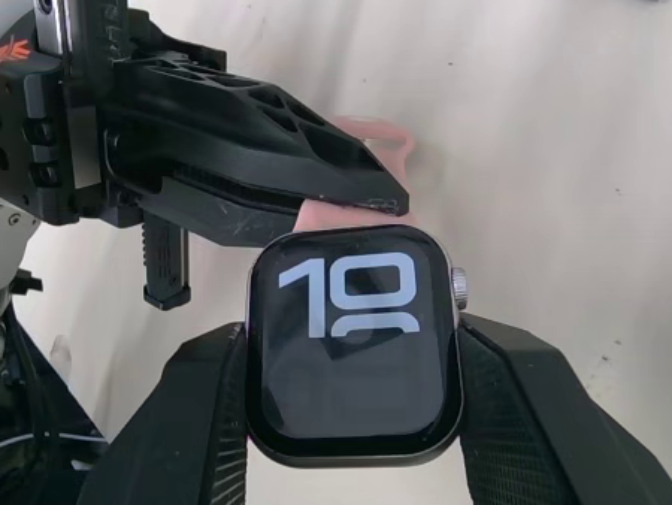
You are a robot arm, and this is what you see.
Is the camera more than 60mm away from the point at (345, 454)? (yes/no)
=> yes
camera distance: the point at (517, 91) less than the point at (336, 465)? (yes/no)
=> no
From where this photo was taken, how far away is the point at (348, 181)? A rough figure will do. Use a full sentence.
=> The point at (348, 181) has a depth from the camera of 113mm.
how far is it the point at (257, 392) to the point at (345, 454)
A rough figure will do. Use a full sentence.
=> In the real scene, the point at (257, 392) and the point at (345, 454) are separated by 17mm, point to point.
In the actual world, the point at (517, 91) is how far from the point at (2, 159)? A rough figure will do. Tell me briefly.
=> The point at (517, 91) and the point at (2, 159) are 152mm apart.
